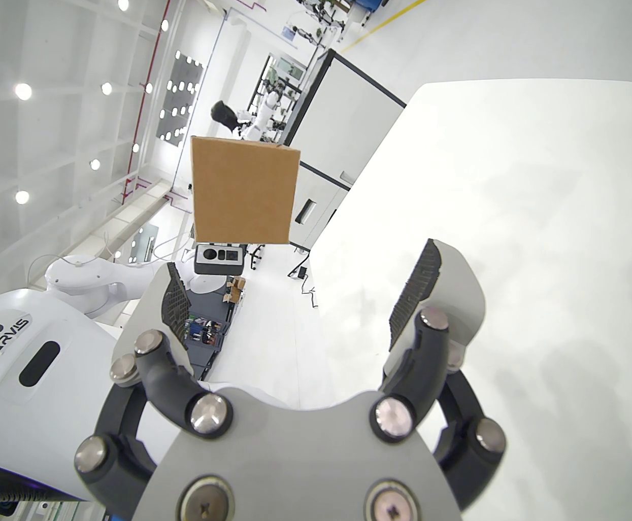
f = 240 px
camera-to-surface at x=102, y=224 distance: 5.31 meters.
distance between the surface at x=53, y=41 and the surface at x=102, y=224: 3.68 meters.
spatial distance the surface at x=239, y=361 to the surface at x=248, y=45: 6.18 meters.
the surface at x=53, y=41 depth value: 2.73 meters.
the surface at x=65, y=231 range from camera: 4.58 meters.
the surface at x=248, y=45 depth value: 4.77 meters.
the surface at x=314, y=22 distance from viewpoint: 4.62 meters.
